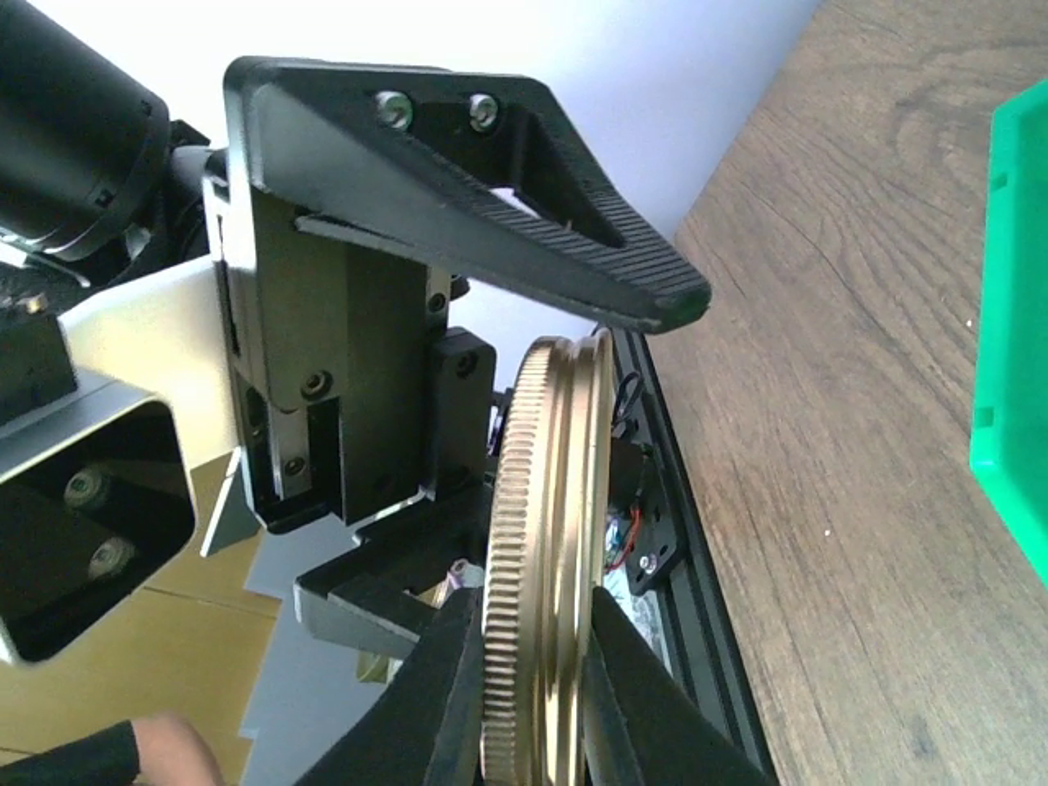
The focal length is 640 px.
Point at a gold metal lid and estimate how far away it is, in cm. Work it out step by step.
Location: (551, 482)
Endpoints: (489, 552), (602, 562)
Apparent span = √((602 - 489)² + (562 - 552)²) = 113 px
Real span ≈ 1.4 cm
Depth = focal length × real span / apparent span = 640 × 1.4 / 113 = 7.9 cm
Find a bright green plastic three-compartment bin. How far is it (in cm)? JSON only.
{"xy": [1009, 418], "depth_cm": 19.7}
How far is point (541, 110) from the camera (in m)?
0.133
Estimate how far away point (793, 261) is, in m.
0.465
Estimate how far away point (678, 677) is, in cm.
42.8
